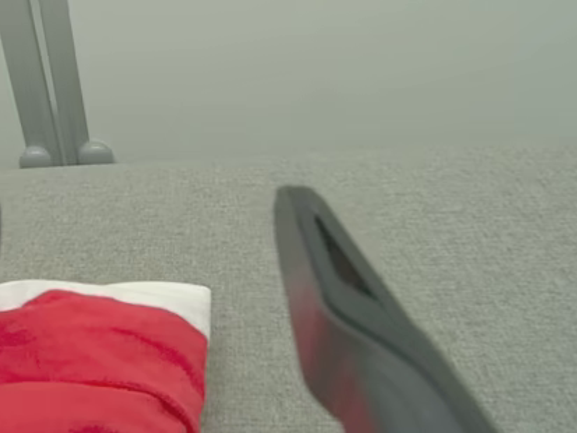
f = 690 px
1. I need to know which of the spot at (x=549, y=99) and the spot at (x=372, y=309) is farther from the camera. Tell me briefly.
Farther: the spot at (x=549, y=99)
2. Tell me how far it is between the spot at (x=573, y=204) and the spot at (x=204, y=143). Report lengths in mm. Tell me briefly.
The distance is about 432 mm.
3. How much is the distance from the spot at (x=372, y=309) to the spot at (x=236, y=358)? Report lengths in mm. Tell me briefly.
About 213 mm.
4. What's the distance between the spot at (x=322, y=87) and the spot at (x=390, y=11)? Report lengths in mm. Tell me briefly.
99 mm or so.
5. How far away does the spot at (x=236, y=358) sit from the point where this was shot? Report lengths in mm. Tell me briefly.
Depth: 294 mm.
